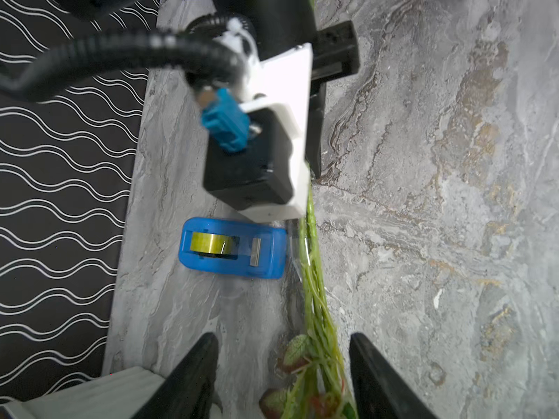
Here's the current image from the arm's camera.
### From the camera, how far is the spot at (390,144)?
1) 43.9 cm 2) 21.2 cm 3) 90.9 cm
2

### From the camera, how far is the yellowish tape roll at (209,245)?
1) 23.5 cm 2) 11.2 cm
1

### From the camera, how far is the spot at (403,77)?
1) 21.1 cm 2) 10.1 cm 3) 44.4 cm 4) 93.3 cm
1

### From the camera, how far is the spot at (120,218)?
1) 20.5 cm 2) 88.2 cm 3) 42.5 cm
3

